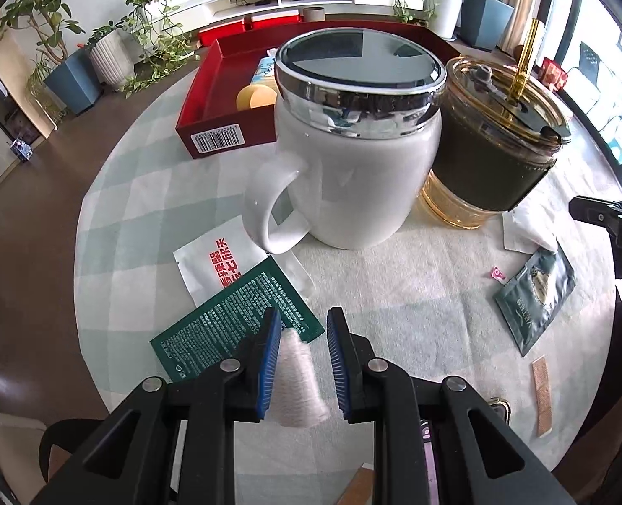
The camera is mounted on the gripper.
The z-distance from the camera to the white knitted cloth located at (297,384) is 13.4 cm.
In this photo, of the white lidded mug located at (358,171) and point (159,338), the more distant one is point (159,338).
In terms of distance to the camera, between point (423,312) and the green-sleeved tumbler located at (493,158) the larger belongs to point (423,312).
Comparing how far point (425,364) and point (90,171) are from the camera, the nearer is point (425,364).
